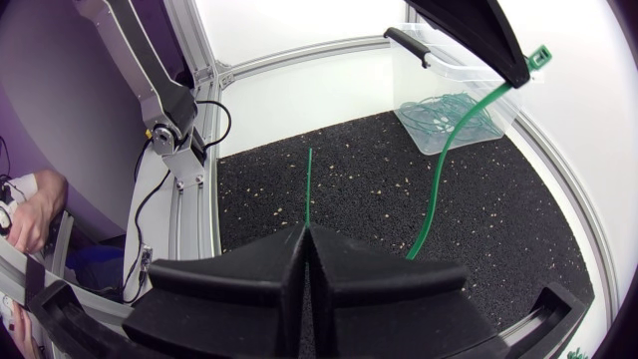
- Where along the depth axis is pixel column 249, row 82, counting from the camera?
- 0.618 m
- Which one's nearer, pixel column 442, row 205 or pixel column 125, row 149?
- pixel column 442, row 205
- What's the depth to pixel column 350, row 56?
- 0.658 m
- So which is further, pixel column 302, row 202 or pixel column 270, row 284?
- pixel column 302, row 202
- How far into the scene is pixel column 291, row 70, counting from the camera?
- 0.630 m
